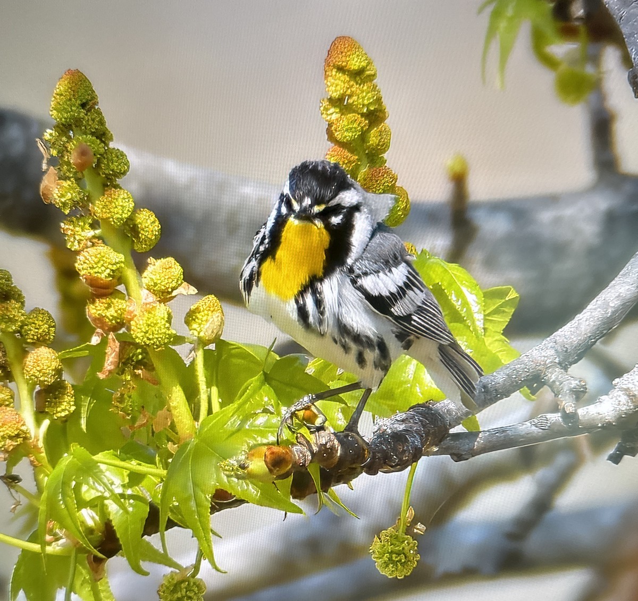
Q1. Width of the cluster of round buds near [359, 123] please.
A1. 2.1 cm

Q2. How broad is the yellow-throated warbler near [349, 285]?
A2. 4.6 cm

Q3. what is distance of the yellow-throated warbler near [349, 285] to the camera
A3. 28.6 cm

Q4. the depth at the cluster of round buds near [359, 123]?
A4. 30.4 cm

